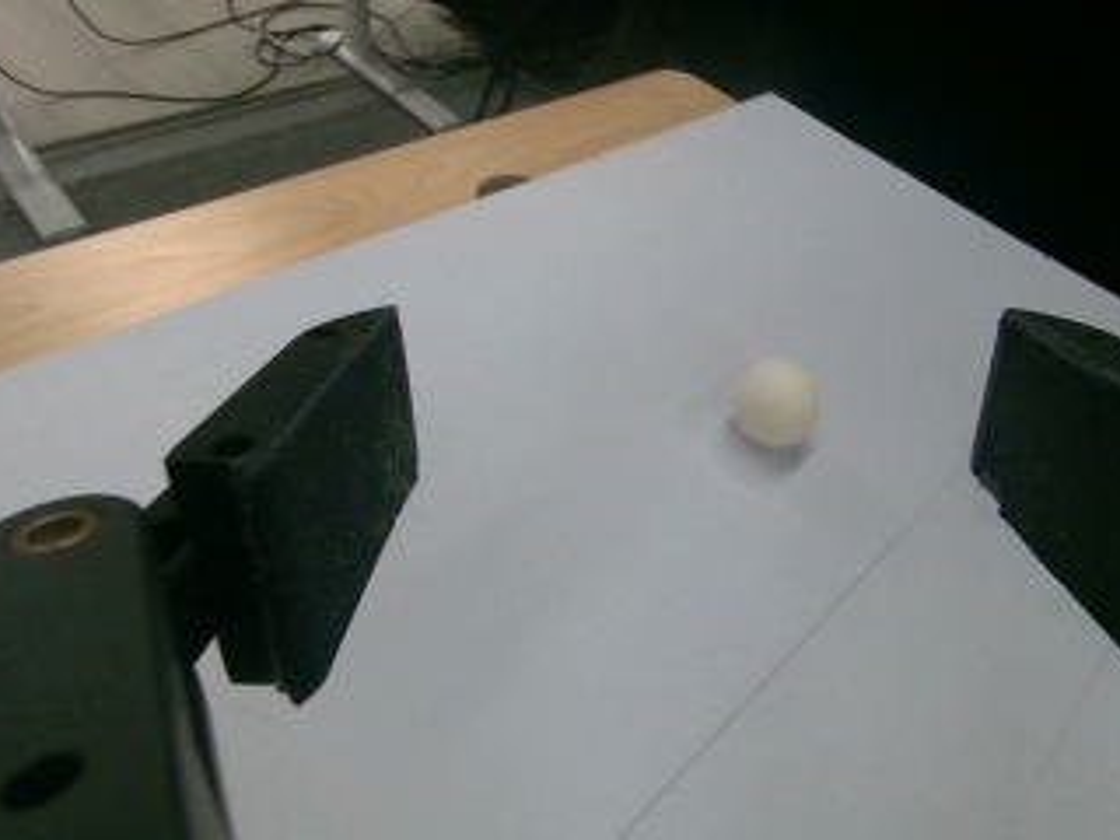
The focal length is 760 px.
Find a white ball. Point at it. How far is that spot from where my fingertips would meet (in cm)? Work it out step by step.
Where the fingertips would meet: at (680, 386), depth ≈ 10.8 cm
White ball: at (778, 400), depth ≈ 33.2 cm
Ahead = object depth - fingertip depth = 33.2 - 10.8 = 22.4 cm
Right of the fingertips ≈ 5.3 cm
Down from the fingertips ≈ -0.4 cm
Distance = √(ahead² + right² + down²) = √(22.4² + 5.3² + (-0.4)²) = 23.0 cm
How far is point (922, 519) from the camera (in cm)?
34.5
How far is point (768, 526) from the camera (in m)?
0.326
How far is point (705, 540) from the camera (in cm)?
31.6
